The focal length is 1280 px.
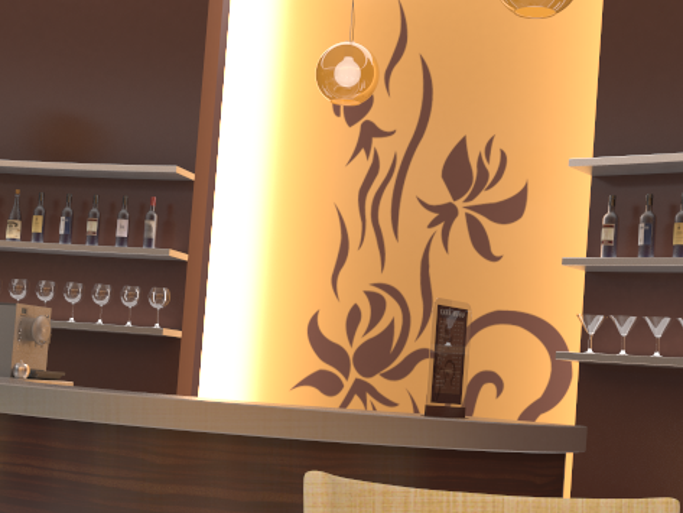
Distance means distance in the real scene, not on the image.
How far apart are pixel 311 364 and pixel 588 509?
492 cm

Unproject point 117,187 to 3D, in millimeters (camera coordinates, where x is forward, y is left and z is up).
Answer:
(7142, 1256, 389)

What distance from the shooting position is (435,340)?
4.48 meters

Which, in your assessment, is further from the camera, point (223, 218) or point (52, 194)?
point (223, 218)

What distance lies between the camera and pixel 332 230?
7.49 metres

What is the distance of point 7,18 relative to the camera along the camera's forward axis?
735 cm

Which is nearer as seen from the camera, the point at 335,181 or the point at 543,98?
the point at 543,98

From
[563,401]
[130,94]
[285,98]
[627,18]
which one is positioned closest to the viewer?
[627,18]

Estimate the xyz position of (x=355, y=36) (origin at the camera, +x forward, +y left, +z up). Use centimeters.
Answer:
(758, -8, 128)

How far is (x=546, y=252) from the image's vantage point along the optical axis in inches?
272

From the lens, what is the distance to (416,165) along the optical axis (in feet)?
24.0

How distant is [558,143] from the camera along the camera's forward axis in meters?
6.95

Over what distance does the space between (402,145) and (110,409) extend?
363 cm

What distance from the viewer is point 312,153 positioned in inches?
300

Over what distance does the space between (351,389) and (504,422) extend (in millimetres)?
2922

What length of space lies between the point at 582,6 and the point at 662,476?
2.64 metres

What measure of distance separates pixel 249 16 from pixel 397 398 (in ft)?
8.36

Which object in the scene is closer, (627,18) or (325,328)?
(627,18)

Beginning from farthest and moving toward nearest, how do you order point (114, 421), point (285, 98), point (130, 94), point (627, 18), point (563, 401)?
1. point (285, 98)
2. point (130, 94)
3. point (563, 401)
4. point (627, 18)
5. point (114, 421)

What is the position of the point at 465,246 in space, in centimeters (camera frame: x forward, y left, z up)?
(711, -68, 5)

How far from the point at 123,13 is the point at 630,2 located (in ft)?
9.28

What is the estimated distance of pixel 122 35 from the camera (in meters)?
7.24

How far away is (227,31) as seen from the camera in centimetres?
883
